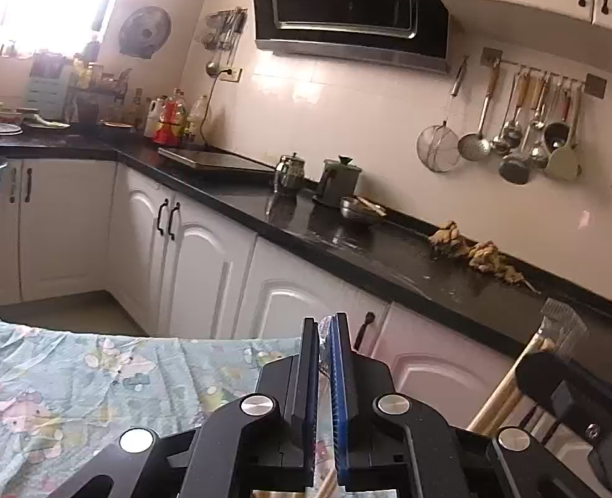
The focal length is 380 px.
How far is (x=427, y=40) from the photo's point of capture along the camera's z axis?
1.076 m

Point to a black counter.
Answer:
(381, 248)

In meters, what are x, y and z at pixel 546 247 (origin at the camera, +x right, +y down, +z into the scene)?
(0.745, -0.001, 1.029)

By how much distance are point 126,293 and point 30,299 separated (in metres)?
0.433

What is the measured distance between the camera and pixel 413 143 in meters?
1.259

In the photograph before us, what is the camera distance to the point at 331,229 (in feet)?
3.288

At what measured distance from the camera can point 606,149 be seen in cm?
87.6

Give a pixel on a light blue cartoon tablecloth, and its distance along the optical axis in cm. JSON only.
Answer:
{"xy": [26, 417], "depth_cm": 36.7}

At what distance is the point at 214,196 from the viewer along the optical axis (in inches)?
40.62

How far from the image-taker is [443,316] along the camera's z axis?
0.685m

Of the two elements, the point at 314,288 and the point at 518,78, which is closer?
the point at 314,288

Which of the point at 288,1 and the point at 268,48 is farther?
the point at 268,48

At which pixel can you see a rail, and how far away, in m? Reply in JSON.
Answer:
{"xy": [535, 68], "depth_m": 0.976}

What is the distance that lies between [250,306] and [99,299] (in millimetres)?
912

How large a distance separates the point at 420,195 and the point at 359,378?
1.251 meters

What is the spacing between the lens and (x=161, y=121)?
5.494 feet

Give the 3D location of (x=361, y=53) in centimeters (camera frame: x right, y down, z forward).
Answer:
(20.0, -71.0, 126.7)

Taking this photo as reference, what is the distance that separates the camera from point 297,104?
1537 millimetres

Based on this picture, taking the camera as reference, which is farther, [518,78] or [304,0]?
[304,0]

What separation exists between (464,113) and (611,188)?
545 millimetres
